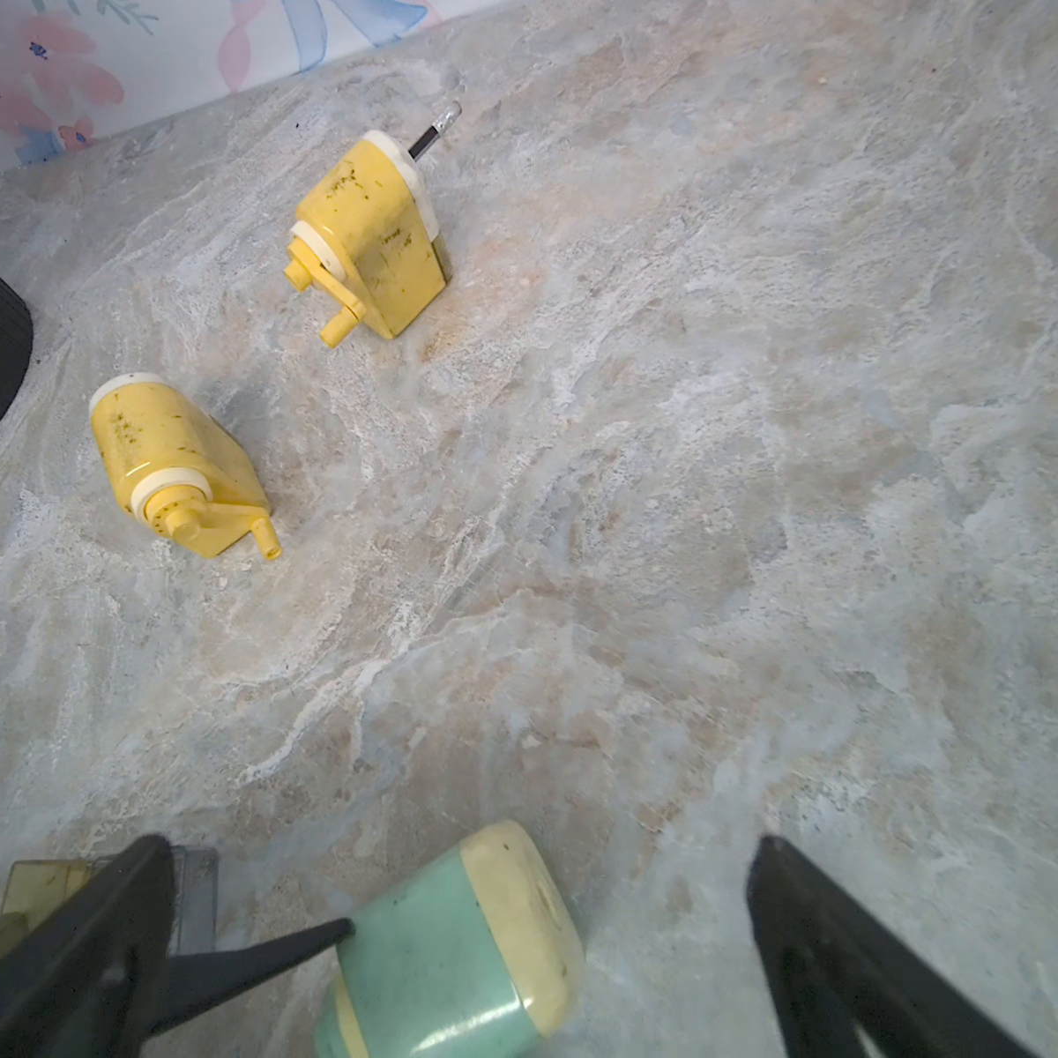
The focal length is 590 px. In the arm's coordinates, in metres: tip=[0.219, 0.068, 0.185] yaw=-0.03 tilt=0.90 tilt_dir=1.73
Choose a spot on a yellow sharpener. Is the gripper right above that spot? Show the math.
Yellow sharpener: pixel (182, 475)
Where the gripper would land: (573, 831)
Error right in the image ≈ -0.166 m
Error up in the image ≈ 0.141 m
Image right, in the arm's axes = (cos(yaw), sin(yaw)) = (cos(-0.03), sin(-0.03)) = (1.000, -0.030)
Image up, in the arm's axes = (-sin(yaw), cos(yaw)) = (0.030, 1.000)
Move = error right × image right + error up × image up = -0.166 × (1.000, -0.030) + 0.141 × (0.030, 1.000) = (-0.162, 0.146) m
New position = tip + move = (0.219, 0.068) + (-0.162, 0.146) = (0.057, 0.214) m
Distance to move = √((-0.162)² + 0.146²) = 0.218 m
Lined up (within 0.02 m)? 0.218 ≥ 0.02, so no
